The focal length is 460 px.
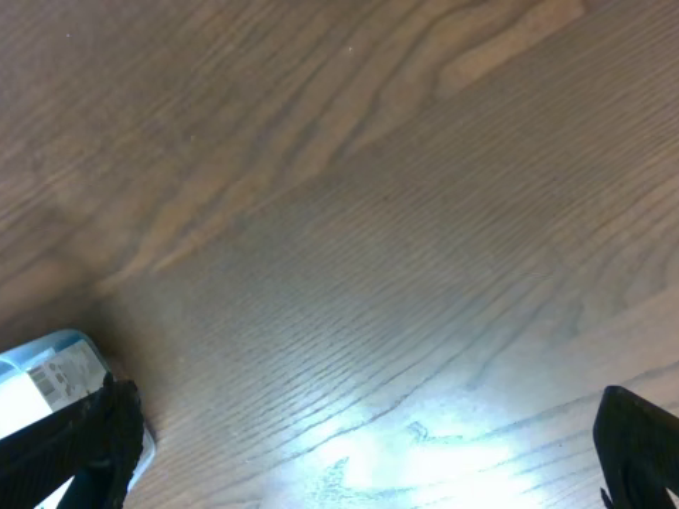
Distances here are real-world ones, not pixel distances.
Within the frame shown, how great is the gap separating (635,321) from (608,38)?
0.181m

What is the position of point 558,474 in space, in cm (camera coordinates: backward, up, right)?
(-31.2, -15.5, 15.4)

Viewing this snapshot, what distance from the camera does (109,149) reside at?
31.0 cm

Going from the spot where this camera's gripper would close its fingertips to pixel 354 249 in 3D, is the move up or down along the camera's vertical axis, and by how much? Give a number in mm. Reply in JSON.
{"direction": "up", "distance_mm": 38}

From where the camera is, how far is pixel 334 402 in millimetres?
321

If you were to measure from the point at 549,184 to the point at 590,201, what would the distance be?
2.9cm

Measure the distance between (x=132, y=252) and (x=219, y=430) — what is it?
139 millimetres

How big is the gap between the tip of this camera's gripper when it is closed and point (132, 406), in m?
0.048

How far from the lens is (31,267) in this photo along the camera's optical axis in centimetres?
32.8

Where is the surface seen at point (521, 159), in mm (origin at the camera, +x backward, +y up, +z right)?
(-284, 61, 116)

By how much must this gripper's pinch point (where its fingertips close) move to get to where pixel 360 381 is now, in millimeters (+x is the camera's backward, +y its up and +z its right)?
(-222, -53, 9)

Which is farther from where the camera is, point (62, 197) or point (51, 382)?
point (62, 197)

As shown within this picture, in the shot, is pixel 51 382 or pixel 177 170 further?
pixel 177 170

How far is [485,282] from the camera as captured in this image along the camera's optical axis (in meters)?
0.298

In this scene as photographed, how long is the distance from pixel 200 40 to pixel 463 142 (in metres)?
0.178

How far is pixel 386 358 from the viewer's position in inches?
12.29

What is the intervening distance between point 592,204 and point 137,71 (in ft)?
0.995

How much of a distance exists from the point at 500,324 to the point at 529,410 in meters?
0.066

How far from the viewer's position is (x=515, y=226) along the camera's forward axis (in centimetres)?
29.0

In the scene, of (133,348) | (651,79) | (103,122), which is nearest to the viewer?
(651,79)

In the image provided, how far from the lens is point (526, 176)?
285mm

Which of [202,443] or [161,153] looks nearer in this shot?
[161,153]

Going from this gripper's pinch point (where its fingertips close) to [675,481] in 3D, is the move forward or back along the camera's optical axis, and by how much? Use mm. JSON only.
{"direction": "back", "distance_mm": 26}

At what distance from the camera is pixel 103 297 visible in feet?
1.070

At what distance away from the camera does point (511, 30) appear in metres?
0.273

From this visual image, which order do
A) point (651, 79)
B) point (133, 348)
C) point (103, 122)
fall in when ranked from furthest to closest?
point (133, 348), point (103, 122), point (651, 79)

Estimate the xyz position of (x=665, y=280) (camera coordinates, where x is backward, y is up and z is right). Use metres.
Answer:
(-0.286, -0.017, 0.214)
